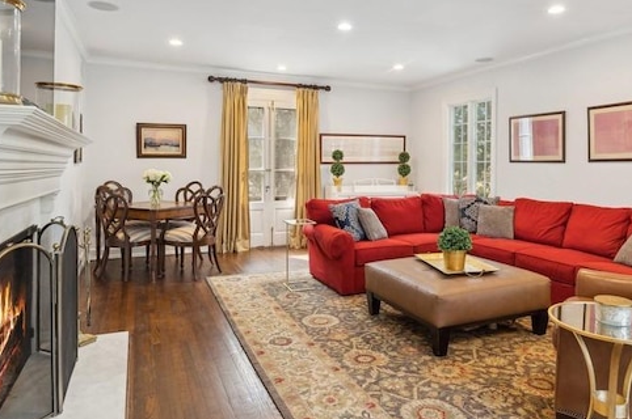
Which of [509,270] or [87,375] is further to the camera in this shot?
[509,270]

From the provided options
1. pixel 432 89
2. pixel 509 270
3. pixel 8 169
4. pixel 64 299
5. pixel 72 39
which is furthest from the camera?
pixel 432 89

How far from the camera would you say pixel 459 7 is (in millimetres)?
3952

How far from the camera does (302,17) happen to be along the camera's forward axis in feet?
14.3

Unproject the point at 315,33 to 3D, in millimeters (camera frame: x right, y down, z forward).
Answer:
(0, -1826, 4880)

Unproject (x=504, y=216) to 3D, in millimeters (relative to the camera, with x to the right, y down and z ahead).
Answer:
(2056, 78, 5025)

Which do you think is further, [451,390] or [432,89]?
[432,89]

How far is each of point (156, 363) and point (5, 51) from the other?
2013 millimetres

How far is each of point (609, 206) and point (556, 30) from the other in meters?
1.87

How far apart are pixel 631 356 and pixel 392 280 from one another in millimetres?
1855

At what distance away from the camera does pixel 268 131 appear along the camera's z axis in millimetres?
7179

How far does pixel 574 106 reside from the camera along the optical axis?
5.00 m

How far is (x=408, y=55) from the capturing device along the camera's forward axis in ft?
18.8

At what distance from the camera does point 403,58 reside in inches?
232

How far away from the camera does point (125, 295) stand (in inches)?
183

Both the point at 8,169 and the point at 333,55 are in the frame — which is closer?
the point at 8,169

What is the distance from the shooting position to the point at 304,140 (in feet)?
23.8

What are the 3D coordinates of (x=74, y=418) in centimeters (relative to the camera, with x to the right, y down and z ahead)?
(-112, 97, 230)

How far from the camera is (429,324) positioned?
10.2 ft

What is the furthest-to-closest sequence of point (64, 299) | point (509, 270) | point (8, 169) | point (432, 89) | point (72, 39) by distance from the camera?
point (432, 89) > point (72, 39) > point (509, 270) > point (64, 299) > point (8, 169)

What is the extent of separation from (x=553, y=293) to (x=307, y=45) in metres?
3.65

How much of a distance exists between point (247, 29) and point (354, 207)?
2.12 metres

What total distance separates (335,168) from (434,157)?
1617mm
